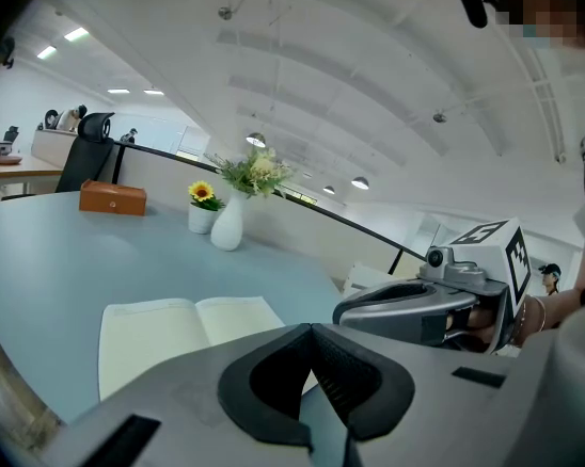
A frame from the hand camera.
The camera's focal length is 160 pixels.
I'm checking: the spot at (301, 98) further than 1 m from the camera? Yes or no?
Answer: Yes.
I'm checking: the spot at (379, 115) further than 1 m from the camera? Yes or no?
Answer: Yes.
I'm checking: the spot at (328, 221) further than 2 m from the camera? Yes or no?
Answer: No.
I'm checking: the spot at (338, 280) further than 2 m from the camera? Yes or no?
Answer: No.
